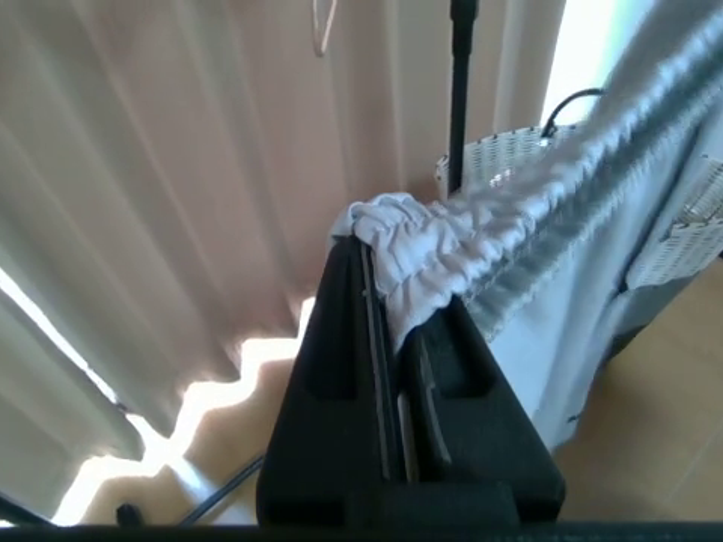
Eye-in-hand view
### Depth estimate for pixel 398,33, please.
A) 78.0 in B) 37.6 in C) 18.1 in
B) 37.6 in

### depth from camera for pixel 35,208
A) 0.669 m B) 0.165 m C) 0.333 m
A) 0.669 m

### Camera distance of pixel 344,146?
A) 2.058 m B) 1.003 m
B) 1.003 m

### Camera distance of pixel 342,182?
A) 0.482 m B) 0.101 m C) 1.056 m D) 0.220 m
C) 1.056 m

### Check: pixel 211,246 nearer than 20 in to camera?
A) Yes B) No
B) No

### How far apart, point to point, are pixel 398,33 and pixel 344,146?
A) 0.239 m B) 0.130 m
A) 0.239 m

